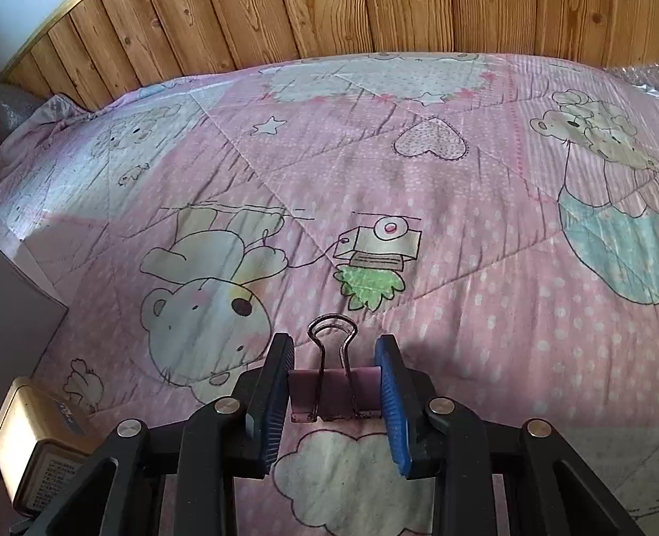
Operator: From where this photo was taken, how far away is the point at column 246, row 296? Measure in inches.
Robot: 6
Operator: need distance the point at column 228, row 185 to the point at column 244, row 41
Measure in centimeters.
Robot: 25
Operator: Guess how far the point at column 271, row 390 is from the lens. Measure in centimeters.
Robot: 9
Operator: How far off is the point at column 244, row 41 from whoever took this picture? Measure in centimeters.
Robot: 33
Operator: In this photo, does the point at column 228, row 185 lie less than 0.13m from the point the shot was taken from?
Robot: no
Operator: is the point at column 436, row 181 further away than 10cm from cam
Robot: yes
